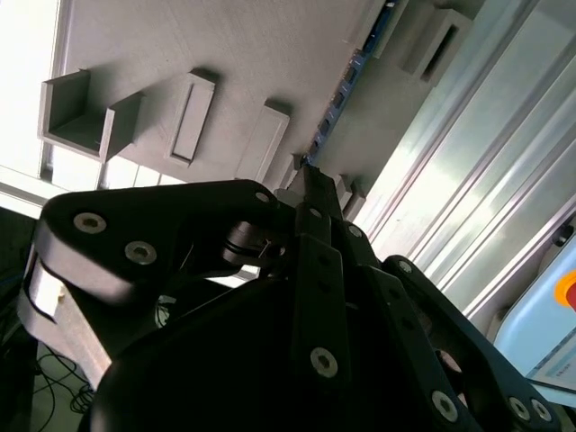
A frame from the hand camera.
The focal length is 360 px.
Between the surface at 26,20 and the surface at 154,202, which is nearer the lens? the surface at 154,202
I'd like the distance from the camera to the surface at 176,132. about 0.217m
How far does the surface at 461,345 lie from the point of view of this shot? about 0.096m
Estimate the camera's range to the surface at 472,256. about 0.282m
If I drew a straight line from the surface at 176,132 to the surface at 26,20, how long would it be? about 0.104m
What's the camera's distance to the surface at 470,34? about 0.205m
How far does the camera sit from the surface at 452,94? about 0.221m
